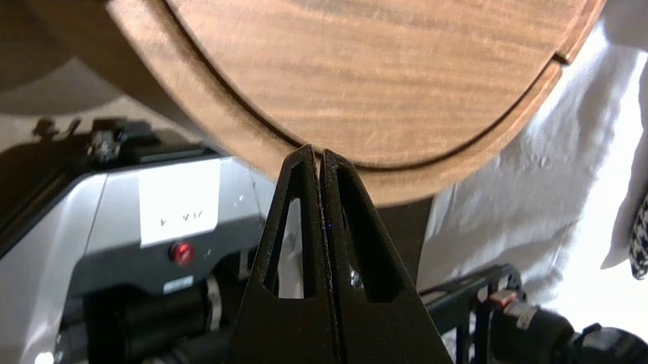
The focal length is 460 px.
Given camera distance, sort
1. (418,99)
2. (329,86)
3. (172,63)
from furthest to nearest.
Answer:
(418,99) > (329,86) > (172,63)

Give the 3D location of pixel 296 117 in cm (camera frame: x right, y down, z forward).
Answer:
(-1.3, -2.8, 19.8)

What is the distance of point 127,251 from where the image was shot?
0.526 metres

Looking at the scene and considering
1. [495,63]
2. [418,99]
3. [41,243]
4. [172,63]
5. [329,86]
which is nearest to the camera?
[172,63]

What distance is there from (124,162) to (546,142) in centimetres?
57.6

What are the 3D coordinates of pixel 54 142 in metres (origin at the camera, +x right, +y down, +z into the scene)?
(-0.430, -0.064, 0.680)

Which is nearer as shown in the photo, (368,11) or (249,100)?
(249,100)

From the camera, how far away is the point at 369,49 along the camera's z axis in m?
0.218

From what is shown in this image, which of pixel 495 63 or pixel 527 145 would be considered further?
pixel 527 145

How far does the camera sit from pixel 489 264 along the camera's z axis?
29.95 inches

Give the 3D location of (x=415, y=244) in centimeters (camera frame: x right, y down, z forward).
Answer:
(16.6, 11.5, 86.2)

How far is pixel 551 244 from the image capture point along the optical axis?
27.50 inches

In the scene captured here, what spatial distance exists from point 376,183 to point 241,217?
40.4 centimetres

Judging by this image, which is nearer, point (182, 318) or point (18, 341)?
point (18, 341)

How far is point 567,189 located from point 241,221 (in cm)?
46.6

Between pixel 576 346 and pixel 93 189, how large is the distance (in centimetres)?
58.7

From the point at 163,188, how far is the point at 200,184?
49 mm

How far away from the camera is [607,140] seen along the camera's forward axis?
2.138 feet

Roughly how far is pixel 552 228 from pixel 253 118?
0.634 metres

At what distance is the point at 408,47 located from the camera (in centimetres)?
23.9

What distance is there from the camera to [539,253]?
706 millimetres

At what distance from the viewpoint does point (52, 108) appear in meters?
0.664

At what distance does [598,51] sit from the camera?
62.8 centimetres
